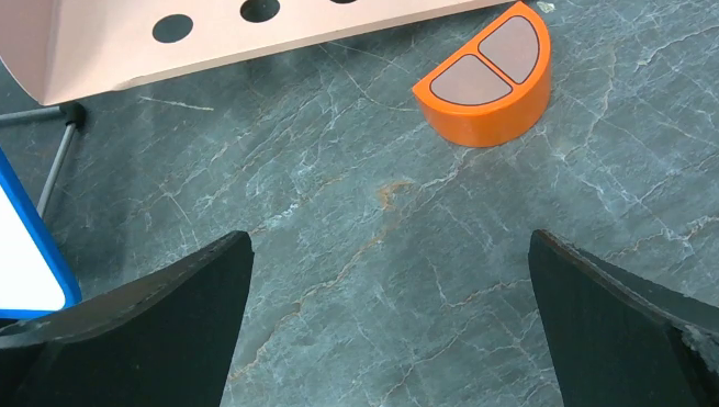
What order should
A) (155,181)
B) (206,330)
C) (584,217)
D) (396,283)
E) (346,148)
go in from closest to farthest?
(206,330) < (584,217) < (396,283) < (346,148) < (155,181)

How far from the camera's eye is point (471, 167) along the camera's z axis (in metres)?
0.22

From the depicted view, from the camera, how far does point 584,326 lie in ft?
0.35

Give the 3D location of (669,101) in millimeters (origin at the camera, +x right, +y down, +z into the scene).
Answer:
(136, -45, 195)

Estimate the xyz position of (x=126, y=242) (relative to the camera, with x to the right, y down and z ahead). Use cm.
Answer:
(-13.3, 2.2, 28.3)

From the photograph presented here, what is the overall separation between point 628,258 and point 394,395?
11.0cm

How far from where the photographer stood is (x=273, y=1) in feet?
0.78

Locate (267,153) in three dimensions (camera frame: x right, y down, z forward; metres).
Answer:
(-0.051, -0.028, 0.268)

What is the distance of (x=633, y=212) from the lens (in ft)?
0.61

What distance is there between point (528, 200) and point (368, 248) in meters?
0.08

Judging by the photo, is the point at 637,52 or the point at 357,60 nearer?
the point at 637,52

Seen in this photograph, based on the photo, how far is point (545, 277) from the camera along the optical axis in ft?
0.44

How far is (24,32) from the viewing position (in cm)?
21.9

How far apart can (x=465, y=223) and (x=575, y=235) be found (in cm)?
4.7

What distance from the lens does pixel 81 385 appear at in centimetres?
7.3

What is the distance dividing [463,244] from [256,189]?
0.12m

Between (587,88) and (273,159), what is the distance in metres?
0.17

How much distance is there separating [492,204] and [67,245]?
25.4 centimetres

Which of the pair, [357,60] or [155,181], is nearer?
[357,60]

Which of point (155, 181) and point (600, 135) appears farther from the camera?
point (155, 181)

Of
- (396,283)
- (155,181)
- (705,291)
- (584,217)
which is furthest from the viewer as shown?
(155,181)

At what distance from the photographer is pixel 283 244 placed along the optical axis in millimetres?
243

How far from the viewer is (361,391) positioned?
7.98 inches
